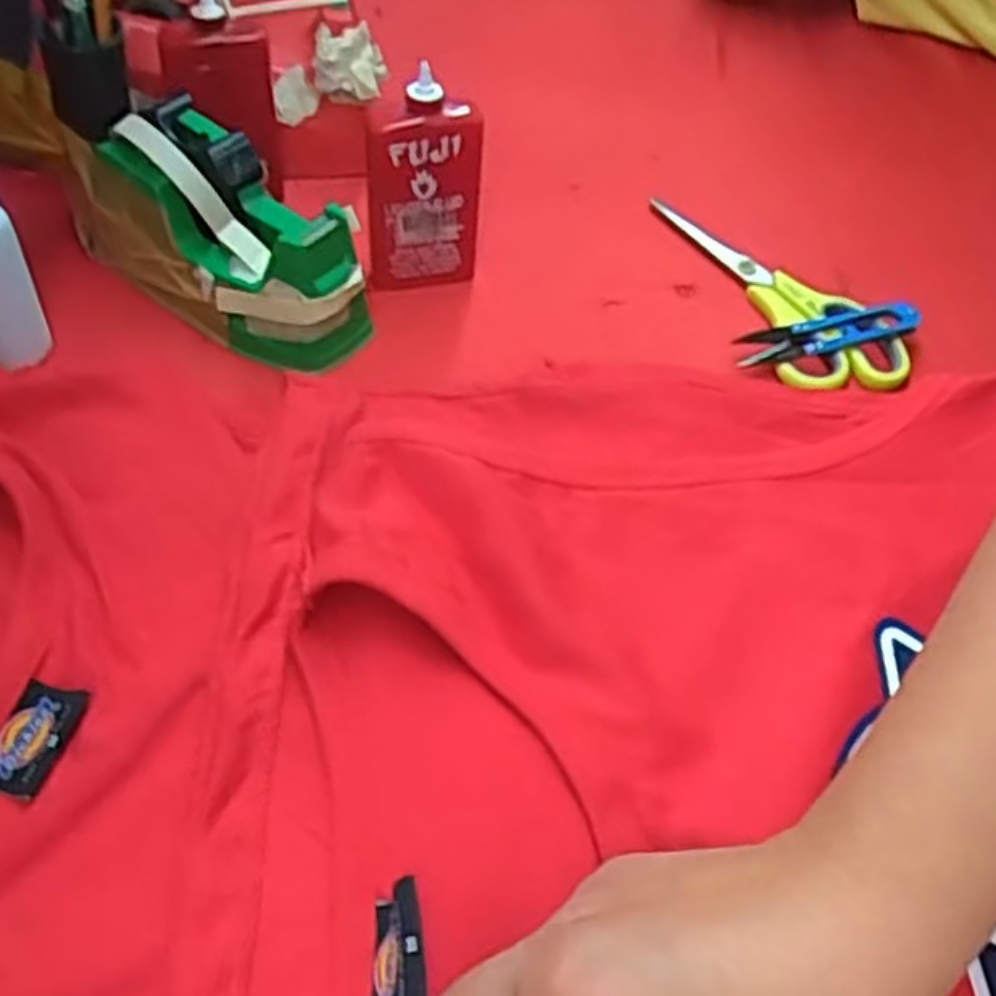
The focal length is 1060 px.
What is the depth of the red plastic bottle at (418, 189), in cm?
53.9
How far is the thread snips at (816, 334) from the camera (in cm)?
55.7
